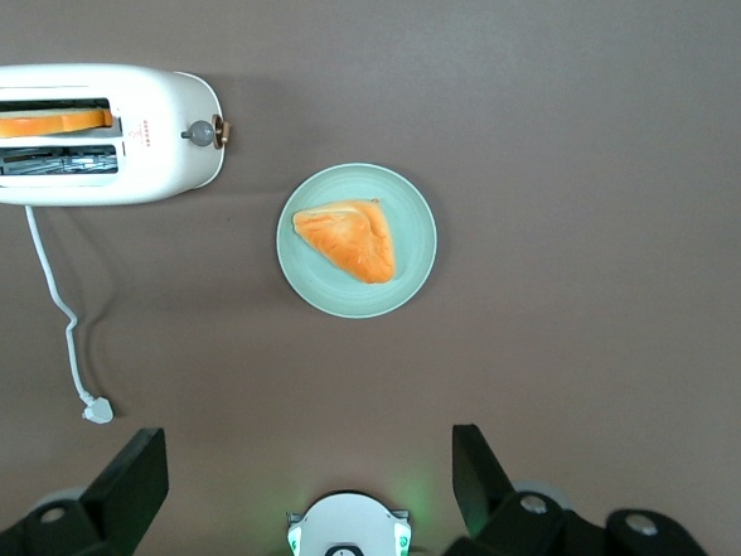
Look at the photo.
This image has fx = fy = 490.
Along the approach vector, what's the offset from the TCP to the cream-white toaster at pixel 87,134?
approximately 31.1 centimeters

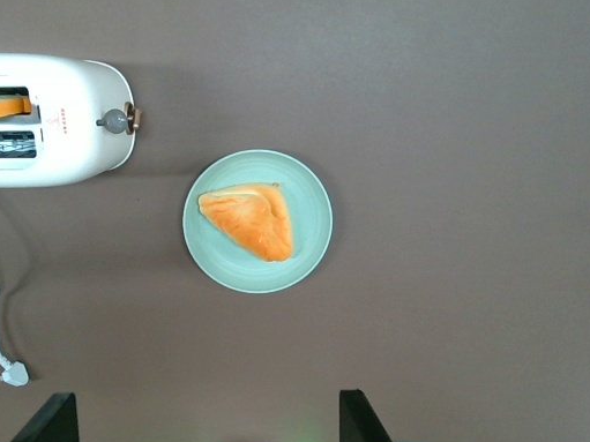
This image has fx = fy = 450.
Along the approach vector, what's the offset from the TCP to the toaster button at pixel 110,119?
approximately 30.7 centimeters

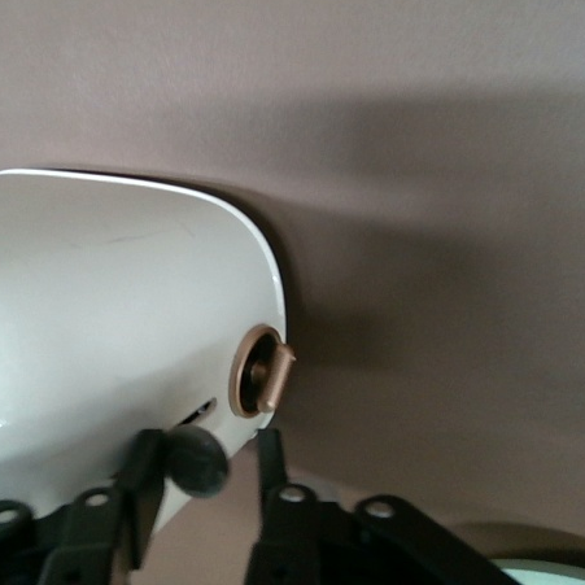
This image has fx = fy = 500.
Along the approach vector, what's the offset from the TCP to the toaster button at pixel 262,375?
approximately 4.9 centimeters

